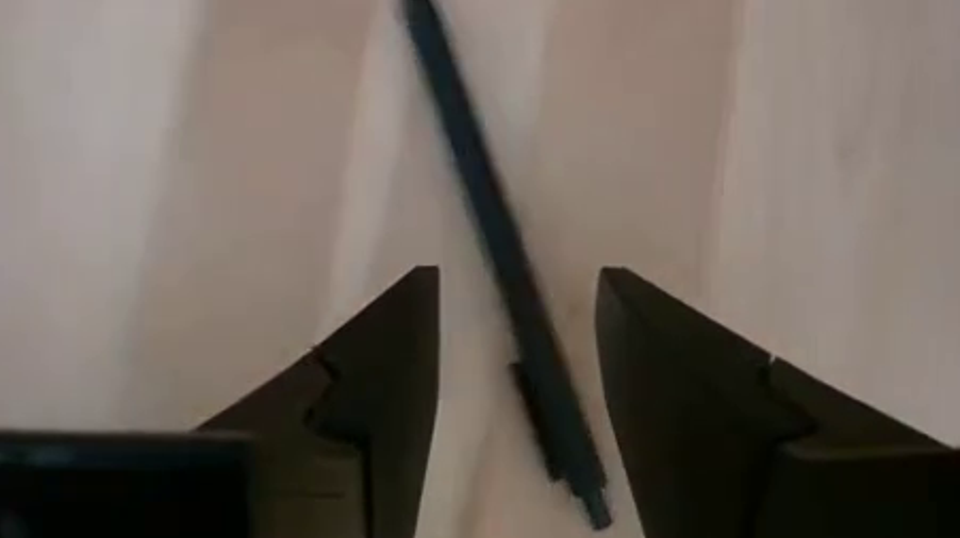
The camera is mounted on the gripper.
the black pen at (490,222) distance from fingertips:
65 millimetres
